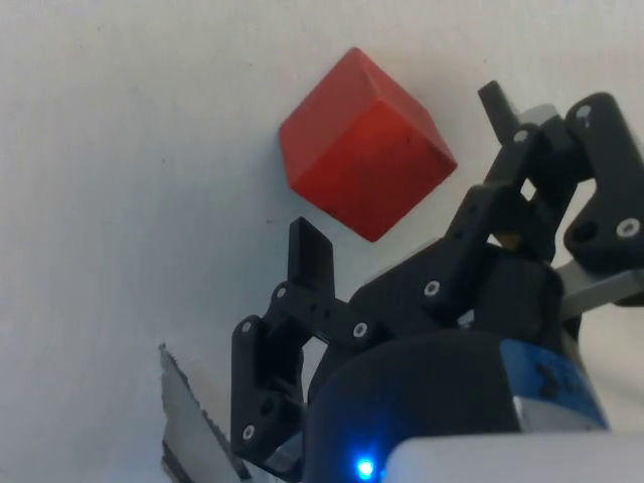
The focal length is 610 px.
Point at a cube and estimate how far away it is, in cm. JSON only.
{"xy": [364, 143], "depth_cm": 22.8}
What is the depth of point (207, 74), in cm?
25.6
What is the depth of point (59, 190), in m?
0.279
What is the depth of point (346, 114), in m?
0.229
